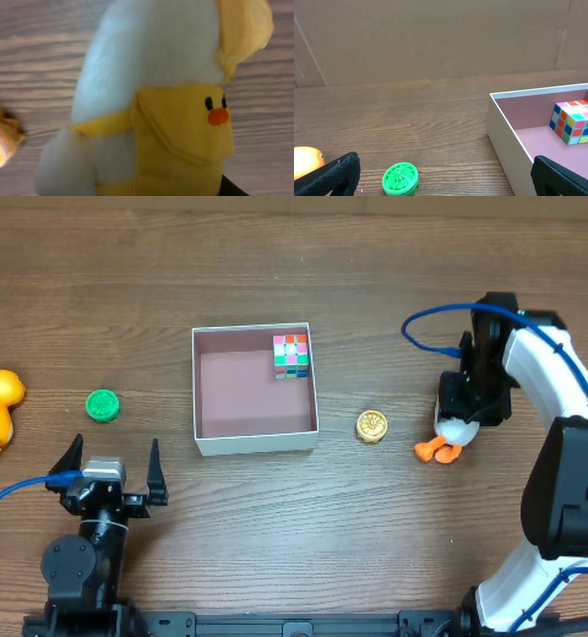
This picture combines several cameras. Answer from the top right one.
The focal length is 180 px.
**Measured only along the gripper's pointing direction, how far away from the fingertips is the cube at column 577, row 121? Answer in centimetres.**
17.0 centimetres.

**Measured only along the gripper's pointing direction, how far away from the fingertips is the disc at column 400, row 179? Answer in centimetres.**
10.1 centimetres.

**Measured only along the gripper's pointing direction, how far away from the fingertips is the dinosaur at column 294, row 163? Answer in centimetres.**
11.7 centimetres.

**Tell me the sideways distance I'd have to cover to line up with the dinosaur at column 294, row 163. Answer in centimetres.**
Left: 22.4 centimetres.

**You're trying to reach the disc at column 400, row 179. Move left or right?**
Left.

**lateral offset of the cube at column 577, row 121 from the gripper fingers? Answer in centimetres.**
Right: 21.3 centimetres.

